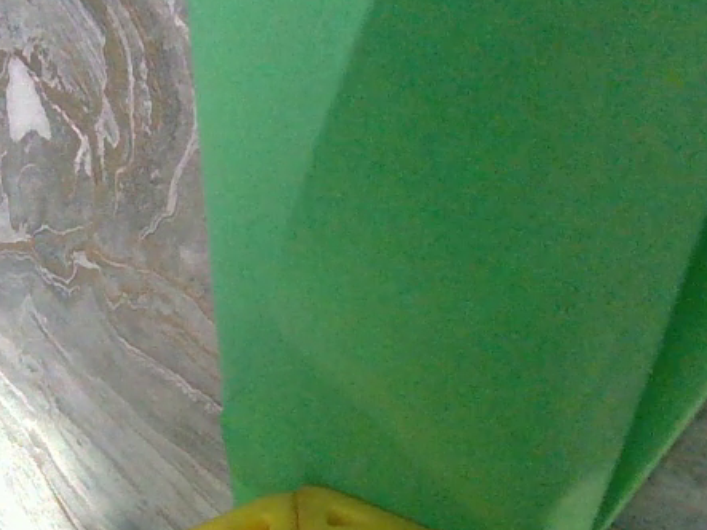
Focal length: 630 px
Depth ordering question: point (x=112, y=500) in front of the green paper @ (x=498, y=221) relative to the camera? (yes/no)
no
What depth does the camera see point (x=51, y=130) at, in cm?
Point (x=51, y=130) sits about 12.4 cm away.
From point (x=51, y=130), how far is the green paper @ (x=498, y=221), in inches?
roughly 4.0 in
